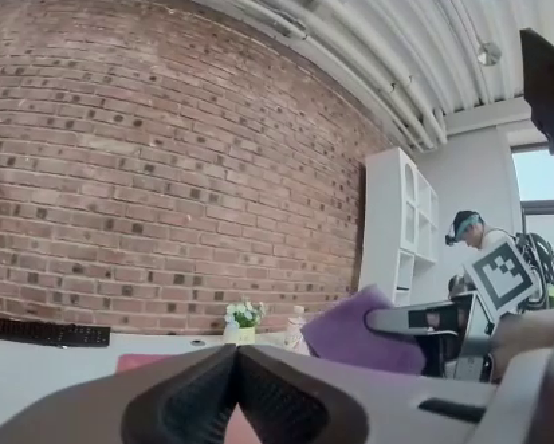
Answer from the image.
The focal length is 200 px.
Operator: Depth reading at the surface at (384, 215)?
Robot: 129.4cm
Operator: Note to self: check how much farther the surface at (285, 66) is from the camera than the surface at (211, 340).
Robot: 50.1cm
Operator: Estimate depth: the surface at (66, 226).
Robot: 46.8cm
